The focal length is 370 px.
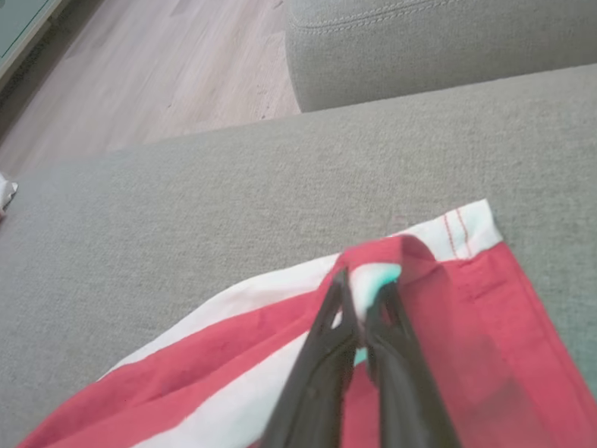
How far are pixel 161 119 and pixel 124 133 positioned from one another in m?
0.169

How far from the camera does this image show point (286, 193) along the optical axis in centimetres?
20.4

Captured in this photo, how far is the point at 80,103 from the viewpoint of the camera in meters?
1.640

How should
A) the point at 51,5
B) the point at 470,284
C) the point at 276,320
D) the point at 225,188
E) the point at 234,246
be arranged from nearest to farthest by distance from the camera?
the point at 470,284, the point at 276,320, the point at 234,246, the point at 225,188, the point at 51,5

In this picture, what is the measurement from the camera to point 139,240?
0.249 m

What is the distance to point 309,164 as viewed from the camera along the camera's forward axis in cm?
20.9

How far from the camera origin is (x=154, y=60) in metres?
1.479

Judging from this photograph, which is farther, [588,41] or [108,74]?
[108,74]

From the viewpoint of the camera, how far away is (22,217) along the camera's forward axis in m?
0.380

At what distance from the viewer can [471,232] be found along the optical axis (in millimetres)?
135

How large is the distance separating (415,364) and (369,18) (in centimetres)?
36.8

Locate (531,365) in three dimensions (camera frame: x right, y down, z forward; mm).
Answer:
(70, 43, 101)

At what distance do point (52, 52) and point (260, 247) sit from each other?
8.546 ft

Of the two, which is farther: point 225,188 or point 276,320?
point 225,188

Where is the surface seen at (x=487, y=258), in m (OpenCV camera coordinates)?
(0.068, 0.012, 0.127)

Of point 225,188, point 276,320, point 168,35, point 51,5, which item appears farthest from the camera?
point 51,5

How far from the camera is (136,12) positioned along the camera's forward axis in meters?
1.870

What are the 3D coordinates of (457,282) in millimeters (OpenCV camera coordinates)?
(57, 21, 127)

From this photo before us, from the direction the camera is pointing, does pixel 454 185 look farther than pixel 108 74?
No

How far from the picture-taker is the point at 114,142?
1317 millimetres

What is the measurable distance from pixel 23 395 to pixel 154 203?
0.437ft

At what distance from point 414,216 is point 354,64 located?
285mm

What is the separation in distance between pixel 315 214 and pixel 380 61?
0.844ft
